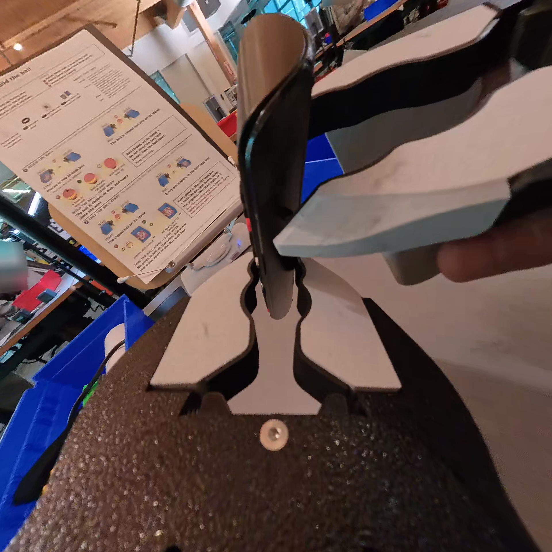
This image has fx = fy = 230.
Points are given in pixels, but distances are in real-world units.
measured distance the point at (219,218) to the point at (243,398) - 12 inches
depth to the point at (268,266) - 4 inches
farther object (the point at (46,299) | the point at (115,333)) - The point at (46,299)
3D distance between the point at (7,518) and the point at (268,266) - 17 inches
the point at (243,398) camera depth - 11 inches
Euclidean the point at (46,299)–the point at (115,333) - 58 inches
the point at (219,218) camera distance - 17 inches
